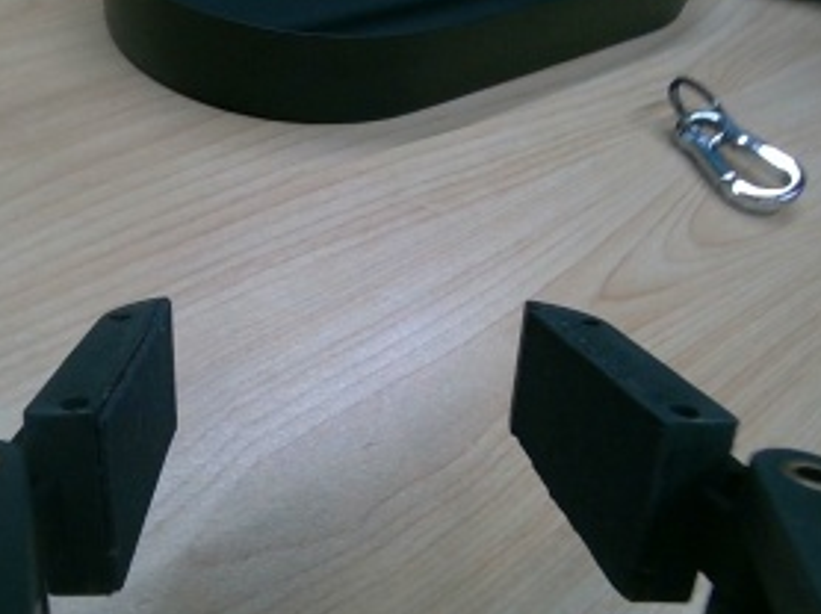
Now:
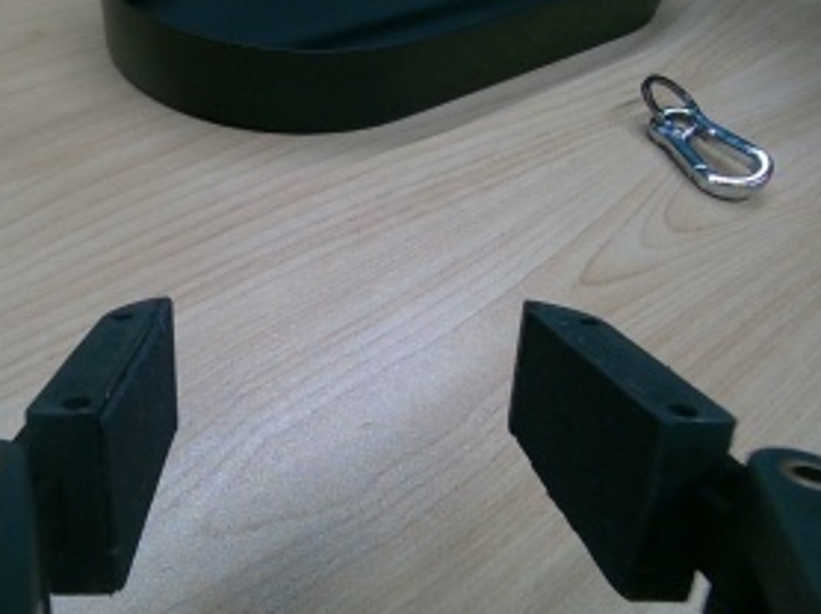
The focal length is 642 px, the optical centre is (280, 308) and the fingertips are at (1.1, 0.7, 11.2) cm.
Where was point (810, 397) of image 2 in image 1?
out of view
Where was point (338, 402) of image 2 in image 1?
[339, 419]
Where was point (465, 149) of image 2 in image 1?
[480, 147]
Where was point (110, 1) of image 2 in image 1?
out of view
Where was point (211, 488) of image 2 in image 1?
[200, 509]
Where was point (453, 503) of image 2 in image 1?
[459, 538]
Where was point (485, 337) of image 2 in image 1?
[498, 354]
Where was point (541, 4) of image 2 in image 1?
out of view
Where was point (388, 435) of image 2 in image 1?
[392, 457]
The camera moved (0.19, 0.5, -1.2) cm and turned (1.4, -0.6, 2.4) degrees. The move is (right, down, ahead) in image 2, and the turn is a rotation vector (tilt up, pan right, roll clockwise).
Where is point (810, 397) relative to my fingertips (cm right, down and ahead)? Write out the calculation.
Same point in image 1: out of view, so can't triangulate
Estimated depth ~ 16.2 cm
Right of the camera ~ 13.6 cm
Down from the camera ~ 2.3 cm
Offset = (right, down, depth) - fingertips = (13.6, 2.3, 16.2) - (1.1, 0.7, 11.2) = (12.5, 1.6, 5.0) cm
Would the fingertips close on that exact spot? no
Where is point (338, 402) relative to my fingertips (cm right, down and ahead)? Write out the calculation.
Same point in image 1: (339, 419)
Lens distortion: small
With the camera's turn undone = (339, 419) rotated by (-1.4, 0.6, -2.4) degrees = (351, 433)
Shift in y = 433 - 402 = 31 px
Pixels from centre = 433 - 308 = 125 px
Depth = (focal length * move down - pixels from centre * move ahead) / shift = (642 * 0.5 - 125 * (-1.2)) / 31 = (321 - (-150)) / 31 = 471 / 31 = 15.2 cm
Right of the camera = (x - centre x) * depth / focal length = (338 - 280) * 15.2 / 642 = 1.4 cm
Down from the camera = (y - centre y) * depth / focal length = (402 - 308) * 15.2 / 642 = 2.2 cm
Offset = (right, down, depth) - fingertips = (1.4, 2.2, 15.2) - (1.1, 0.7, 11.2) = (0.3, 1.5, 4.0) cm
Would the fingertips close on that exact spot? no
